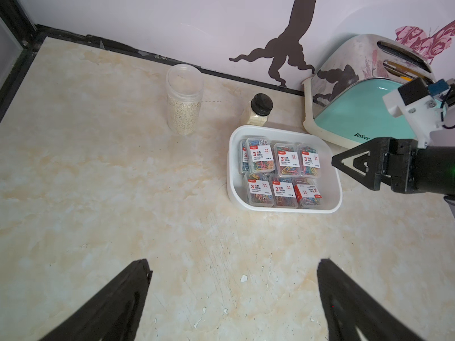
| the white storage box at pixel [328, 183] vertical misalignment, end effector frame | Down by 14 centimetres. |
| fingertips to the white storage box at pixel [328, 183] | 39 centimetres. |
